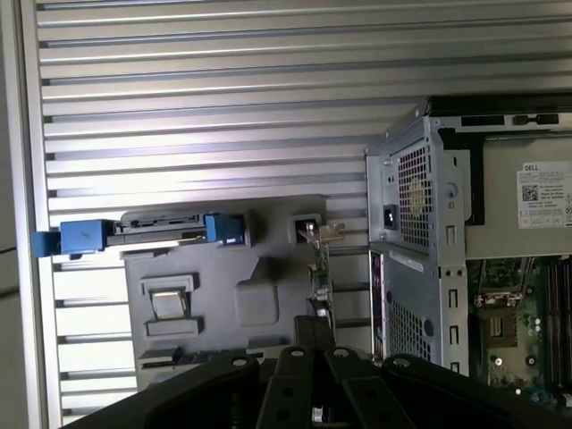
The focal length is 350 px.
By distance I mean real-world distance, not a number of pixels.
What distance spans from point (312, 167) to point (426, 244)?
0.526 ft

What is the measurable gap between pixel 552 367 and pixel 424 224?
0.842ft

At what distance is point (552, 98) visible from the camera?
21.4cm

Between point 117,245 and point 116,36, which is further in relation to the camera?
point 116,36

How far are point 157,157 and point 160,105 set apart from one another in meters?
0.06

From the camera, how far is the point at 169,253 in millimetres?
370

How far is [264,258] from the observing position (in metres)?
0.36

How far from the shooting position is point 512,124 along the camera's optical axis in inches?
8.39

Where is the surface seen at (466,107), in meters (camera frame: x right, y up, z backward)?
(0.109, 0.067, -0.212)

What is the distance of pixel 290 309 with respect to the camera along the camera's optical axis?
0.37 m

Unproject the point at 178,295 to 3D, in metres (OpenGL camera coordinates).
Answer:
(-0.111, -0.079, -0.361)

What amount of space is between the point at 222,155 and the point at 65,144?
0.556 feet

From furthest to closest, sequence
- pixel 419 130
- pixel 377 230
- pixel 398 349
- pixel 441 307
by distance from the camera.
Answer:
pixel 377 230
pixel 398 349
pixel 419 130
pixel 441 307

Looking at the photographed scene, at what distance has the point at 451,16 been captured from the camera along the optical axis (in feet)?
1.22

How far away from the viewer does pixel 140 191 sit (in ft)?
1.24

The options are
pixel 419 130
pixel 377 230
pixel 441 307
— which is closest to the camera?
pixel 441 307

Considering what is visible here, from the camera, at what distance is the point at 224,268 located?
0.37m

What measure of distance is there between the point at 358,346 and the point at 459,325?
189mm

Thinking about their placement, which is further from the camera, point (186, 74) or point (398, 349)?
point (186, 74)

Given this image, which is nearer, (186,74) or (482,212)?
(482,212)

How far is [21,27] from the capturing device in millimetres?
377

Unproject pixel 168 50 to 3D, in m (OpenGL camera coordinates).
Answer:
(-0.126, 0.179, -0.374)

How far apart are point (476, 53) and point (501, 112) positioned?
0.21m
